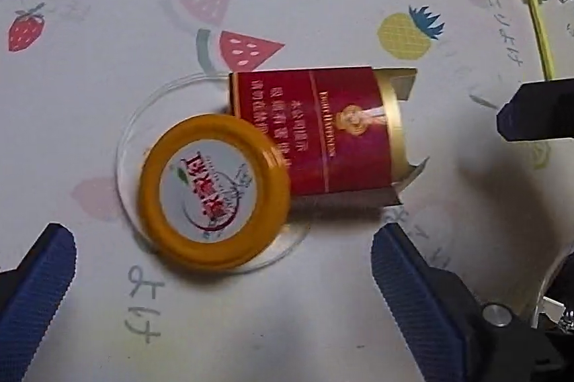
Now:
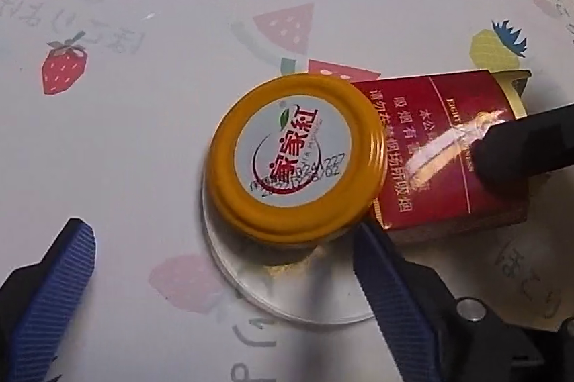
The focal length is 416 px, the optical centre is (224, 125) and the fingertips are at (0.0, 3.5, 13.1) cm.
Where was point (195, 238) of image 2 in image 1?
[110, 166]
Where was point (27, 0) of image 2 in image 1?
out of view
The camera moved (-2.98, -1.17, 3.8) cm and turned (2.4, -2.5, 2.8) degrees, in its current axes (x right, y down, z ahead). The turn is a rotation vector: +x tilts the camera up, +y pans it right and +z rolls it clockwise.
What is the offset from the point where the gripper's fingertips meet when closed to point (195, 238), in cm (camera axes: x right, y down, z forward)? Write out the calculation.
Same point in image 1: (110, 166)
Lens distortion: small
Without the rotation = (110, 166) rotated by (-2.4, 2.5, -2.8) degrees = (131, 188)
Disparity in x = 131 − 195 = -64 px
Pixels from centre = 131 − 224 = -93 px
Depth = (focal length × move right − pixels from centre × move ahead) / disparity = (416 × (-2.98) − (-93) × 3.8) / (-64) = (-1239.68 − (-353.4)) / (-64) = -886.28 / (-64) = 13.8 cm
Right of the camera = (x − centre x) × depth / focal length = (195 − 224) × 13.8 / 416 = -1.0 cm
Down from the camera = (y − centre y) × depth / focal length = (238 − 125) × 13.8 / 416 = 3.7 cm
Offset = (right, down, depth) − fingertips = (-1.0, 3.7, 13.8) − (0.0, 3.5, 13.1) = (-1.0, 0.2, 0.7) cm
Is that point where the fingertips would close? maybe
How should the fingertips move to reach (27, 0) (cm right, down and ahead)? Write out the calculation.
Same point in image 1: out of view, so can't triangulate
Depth by eye ≈ 17.9 cm
Right of the camera ≈ -9.5 cm
Down from the camera ≈ -6.1 cm
Offset = (right, down, depth) − fingertips = (-9.5, -6.1, 17.9) − (0.0, 3.5, 13.1) = (-9.5, -9.6, 4.8) cm
Is that point where the fingertips would close? no
